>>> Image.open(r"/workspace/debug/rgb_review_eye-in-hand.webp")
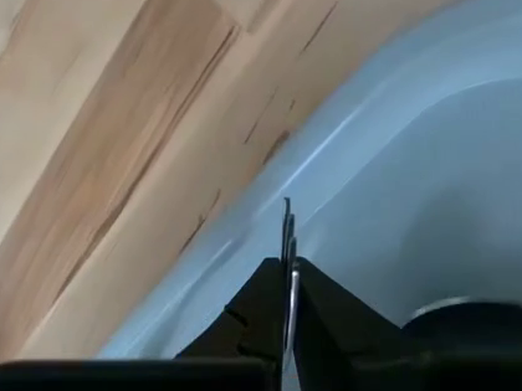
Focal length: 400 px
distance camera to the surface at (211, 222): 16.1 cm
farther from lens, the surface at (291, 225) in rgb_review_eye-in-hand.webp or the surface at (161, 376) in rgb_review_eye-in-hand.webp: the surface at (291, 225) in rgb_review_eye-in-hand.webp
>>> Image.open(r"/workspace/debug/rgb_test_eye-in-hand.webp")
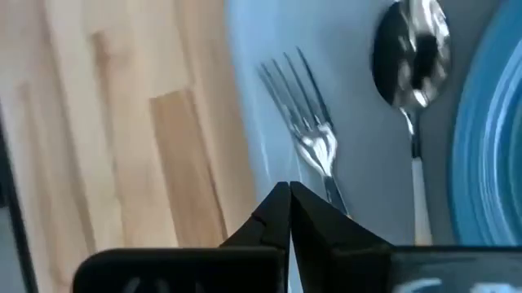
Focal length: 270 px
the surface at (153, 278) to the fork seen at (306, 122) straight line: 12.6 cm
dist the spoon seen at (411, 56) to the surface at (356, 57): 2.7 cm
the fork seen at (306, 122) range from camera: 15.1 cm
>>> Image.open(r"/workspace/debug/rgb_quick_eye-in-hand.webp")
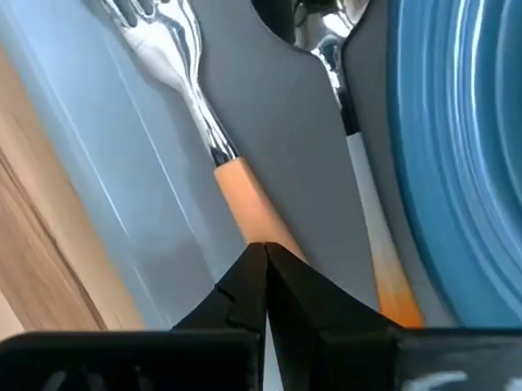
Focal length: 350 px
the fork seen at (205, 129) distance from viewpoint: 11.2 cm
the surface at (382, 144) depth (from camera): 10.7 cm
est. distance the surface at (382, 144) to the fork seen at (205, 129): 5.4 cm
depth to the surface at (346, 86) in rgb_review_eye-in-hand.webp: 11.6 cm
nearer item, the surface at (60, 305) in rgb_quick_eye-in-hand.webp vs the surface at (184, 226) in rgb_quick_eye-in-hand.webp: the surface at (184, 226) in rgb_quick_eye-in-hand.webp
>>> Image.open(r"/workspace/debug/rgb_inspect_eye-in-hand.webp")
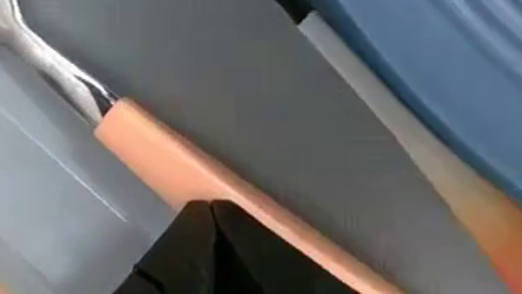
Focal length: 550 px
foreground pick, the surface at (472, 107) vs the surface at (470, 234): the surface at (472, 107)
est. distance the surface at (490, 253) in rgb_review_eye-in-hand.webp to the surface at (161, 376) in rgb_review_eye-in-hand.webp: 12.5 cm
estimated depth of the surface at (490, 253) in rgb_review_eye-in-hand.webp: 12.9 cm
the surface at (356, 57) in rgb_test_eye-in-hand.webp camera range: 13.9 cm
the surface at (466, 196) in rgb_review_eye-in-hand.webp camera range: 12.9 cm
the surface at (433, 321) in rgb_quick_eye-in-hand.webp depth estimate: 11.9 cm
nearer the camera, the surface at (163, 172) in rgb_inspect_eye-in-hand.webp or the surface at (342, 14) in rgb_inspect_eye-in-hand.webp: the surface at (342, 14) in rgb_inspect_eye-in-hand.webp
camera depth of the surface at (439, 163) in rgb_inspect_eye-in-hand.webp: 11.4 cm
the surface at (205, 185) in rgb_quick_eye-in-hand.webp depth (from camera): 11.9 cm
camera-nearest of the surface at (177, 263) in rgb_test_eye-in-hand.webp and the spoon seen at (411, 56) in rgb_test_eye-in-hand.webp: the surface at (177, 263) in rgb_test_eye-in-hand.webp
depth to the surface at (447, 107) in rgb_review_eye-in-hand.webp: 12.6 cm
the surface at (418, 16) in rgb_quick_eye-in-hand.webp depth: 7.2 cm
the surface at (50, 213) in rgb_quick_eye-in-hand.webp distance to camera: 13.4 cm
